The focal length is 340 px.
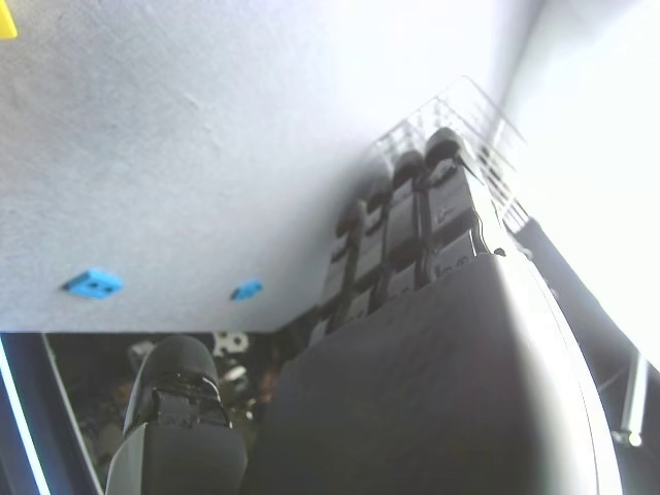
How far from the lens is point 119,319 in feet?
1.325

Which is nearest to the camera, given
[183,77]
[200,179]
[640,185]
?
[183,77]

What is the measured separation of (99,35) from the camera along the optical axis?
16.0 cm

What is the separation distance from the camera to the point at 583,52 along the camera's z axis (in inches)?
13.93

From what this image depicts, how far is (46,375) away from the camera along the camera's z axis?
51.6 cm

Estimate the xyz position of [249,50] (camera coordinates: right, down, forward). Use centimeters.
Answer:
(-6.5, -13.4, 21.2)

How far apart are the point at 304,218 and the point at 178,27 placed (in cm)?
28.1

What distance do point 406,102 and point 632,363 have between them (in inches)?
24.71

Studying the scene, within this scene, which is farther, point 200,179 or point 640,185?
point 640,185

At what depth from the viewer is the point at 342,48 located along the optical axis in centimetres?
25.3

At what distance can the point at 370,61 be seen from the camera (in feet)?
0.918

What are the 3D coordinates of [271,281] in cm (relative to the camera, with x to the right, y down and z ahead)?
(-14.0, 3.0, 58.4)

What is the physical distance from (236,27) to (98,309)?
0.324 meters

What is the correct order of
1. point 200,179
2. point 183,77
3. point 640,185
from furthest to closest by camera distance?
1. point 640,185
2. point 200,179
3. point 183,77

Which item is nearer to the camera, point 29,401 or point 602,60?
point 602,60

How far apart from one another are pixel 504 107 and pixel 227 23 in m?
0.425

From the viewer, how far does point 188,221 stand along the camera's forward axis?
0.322 metres

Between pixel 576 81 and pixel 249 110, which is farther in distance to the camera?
pixel 576 81

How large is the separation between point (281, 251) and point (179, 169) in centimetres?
24.7

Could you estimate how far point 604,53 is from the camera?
1.110 ft

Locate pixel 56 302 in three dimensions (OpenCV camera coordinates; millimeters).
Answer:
(-276, 37, 311)

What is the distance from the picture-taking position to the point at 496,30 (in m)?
0.342

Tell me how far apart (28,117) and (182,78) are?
8.1cm
